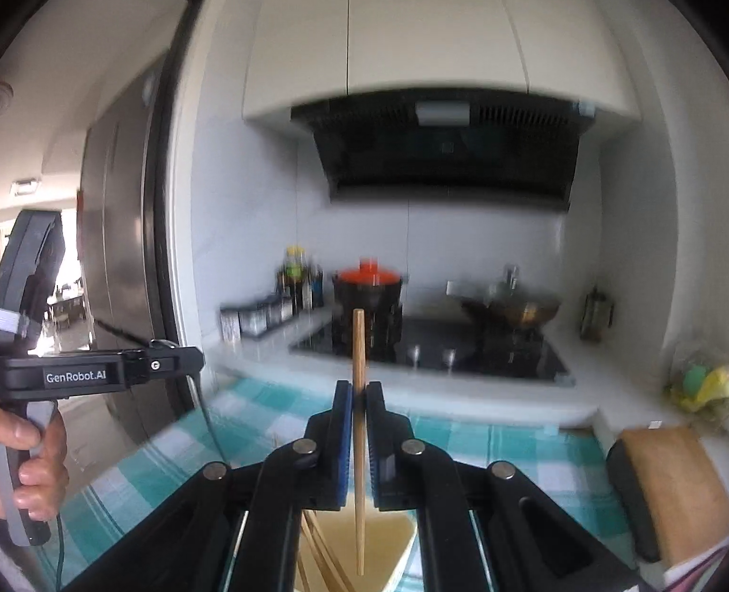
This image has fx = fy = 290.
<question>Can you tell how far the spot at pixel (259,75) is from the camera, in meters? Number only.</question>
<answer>0.742</answer>
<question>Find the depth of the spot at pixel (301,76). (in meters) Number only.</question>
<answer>0.705</answer>
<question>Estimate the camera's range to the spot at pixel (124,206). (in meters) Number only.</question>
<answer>0.716</answer>
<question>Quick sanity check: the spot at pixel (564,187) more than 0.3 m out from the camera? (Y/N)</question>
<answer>Y.</answer>
